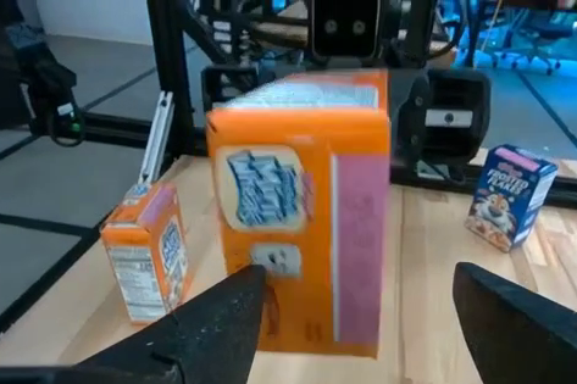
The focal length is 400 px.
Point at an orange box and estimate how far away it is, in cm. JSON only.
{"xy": [142, 233], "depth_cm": 32.1}
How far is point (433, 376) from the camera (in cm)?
37.0
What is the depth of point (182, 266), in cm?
40.4
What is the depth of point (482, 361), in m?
0.092
